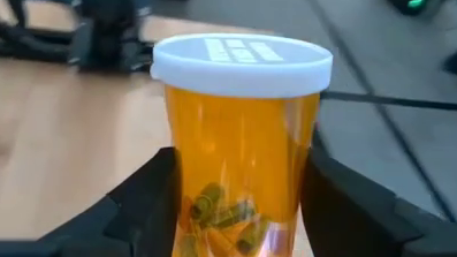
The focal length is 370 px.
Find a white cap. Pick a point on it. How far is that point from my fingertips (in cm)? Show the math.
Where the fingertips would meet: at (234, 169), depth ≈ 10.9 cm
White cap: at (244, 66), depth ≈ 8.1 cm
Forward = object depth - fingertip depth = 8.1 - 10.9 = -2.8 cm
Right of the fingertips ≈ -0.1 cm
Down from the fingertips ≈ -2.7 cm
Distance = sqrt(forward^2 + right^2 + down^2) = sqrt((-2.8)^2 + (-0.1)^2 + (-2.7)^2) = 3.9 cm
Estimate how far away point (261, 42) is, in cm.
10.6
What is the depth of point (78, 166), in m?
0.521
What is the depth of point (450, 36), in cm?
318.4
